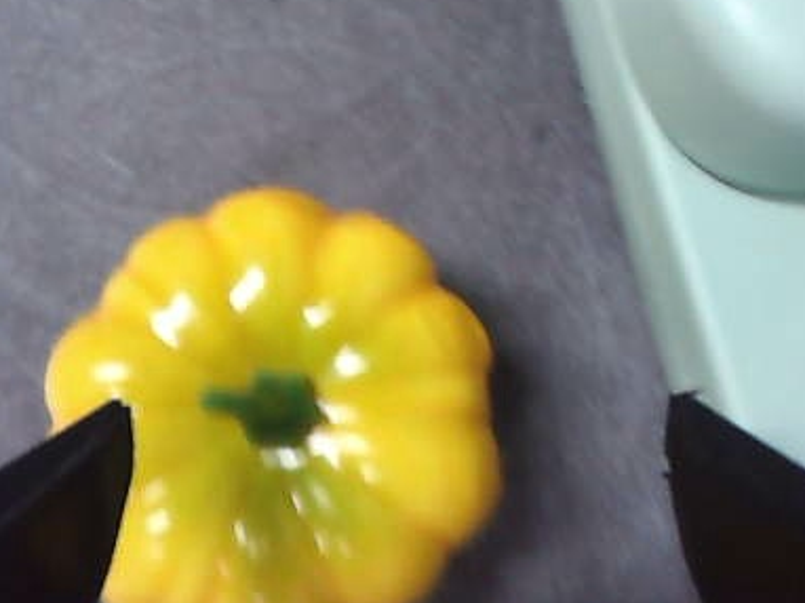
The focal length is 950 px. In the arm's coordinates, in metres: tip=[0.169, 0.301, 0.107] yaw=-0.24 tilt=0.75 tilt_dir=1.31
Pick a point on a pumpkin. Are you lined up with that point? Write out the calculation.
Pumpkin: pixel (272, 416)
Going straight down, the gripper lands at: (399, 459)
Offset right in the image ≈ -0.021 m
Offset up in the image ≈ 0.007 m
Image right, in the arm's axes = (cos(yaw), sin(yaw)) = (cos(-0.24), sin(-0.24)) = (0.971, -0.238)
Image up, in the arm's axes = (-sin(yaw), cos(yaw)) = (0.238, 0.971)
Move = offset right * image right + offset up * image up = -0.021 * (0.971, -0.238) + 0.007 * (0.238, 0.971) = (-0.019, 0.012) m
Goal = tip + move = (0.169, 0.301) + (-0.019, 0.012) = (0.150, 0.313) m
Length of the move = sqrt((-0.019)^2 + 0.012^2) = 0.022 m
Lined up (within 0.02 m)? 0.022 >= 0.02, so no
